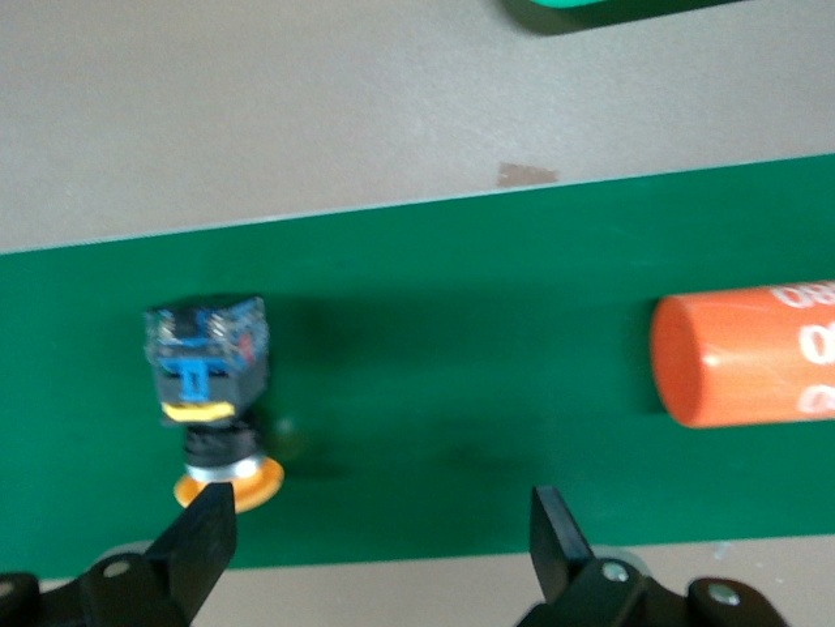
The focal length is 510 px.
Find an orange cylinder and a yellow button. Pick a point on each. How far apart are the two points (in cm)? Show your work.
Orange cylinder: at (744, 361), depth ≈ 15.9 cm
Yellow button: at (198, 413), depth ≈ 17.0 cm
Offset in the image plane ≈ 17.9 cm
Depth offset = 17.0 - 15.9 = 1.1 cm
Straight-line distance = √(offset in the image plane² + depth offset²) = √(17.9² + 1.1²) = 17.9 cm
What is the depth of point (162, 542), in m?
0.116
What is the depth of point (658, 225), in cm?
18.3
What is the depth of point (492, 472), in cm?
20.5
